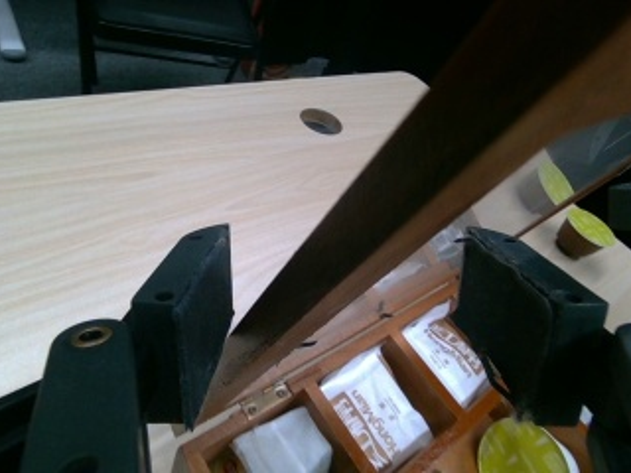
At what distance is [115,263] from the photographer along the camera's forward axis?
27.9 centimetres

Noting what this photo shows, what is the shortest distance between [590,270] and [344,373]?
347mm

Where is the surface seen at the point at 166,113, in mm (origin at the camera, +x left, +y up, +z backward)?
(141, 117, -404)

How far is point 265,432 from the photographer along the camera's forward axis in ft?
0.644

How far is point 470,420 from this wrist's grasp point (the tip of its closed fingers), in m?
0.161

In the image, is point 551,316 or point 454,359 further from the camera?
point 454,359

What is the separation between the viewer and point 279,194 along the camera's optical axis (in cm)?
37.6

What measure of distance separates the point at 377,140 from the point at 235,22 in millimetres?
767

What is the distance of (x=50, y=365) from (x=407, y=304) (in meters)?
0.228

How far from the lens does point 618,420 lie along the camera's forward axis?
0.064 metres

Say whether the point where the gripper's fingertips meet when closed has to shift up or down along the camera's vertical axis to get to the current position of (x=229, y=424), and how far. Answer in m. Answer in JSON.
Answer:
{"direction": "down", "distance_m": 0.076}

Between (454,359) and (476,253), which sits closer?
(476,253)

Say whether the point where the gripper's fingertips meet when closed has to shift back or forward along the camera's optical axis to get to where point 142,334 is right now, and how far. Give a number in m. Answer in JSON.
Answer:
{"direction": "back", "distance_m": 0.042}

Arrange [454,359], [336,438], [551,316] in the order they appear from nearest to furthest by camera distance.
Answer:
[551,316] < [336,438] < [454,359]

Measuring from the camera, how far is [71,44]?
4.934ft

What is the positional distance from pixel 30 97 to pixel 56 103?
3.704 feet

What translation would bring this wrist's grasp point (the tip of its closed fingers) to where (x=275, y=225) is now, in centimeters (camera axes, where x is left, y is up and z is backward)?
(4.1, 1.6, -23.5)

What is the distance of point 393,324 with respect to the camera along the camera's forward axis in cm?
25.2

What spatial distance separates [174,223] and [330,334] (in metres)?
0.153

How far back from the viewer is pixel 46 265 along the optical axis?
0.263 m

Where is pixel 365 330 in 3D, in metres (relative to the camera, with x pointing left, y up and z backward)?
(-0.029, -0.053, -0.244)

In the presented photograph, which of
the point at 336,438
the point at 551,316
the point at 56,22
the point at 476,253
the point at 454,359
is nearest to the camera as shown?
the point at 551,316

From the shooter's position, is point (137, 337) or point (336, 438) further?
point (336, 438)

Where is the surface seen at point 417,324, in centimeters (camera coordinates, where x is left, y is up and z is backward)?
(-6.2, -5.4, -26.5)

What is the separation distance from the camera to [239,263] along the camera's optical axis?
1.022 feet

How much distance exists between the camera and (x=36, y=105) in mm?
356

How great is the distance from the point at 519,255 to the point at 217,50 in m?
1.092
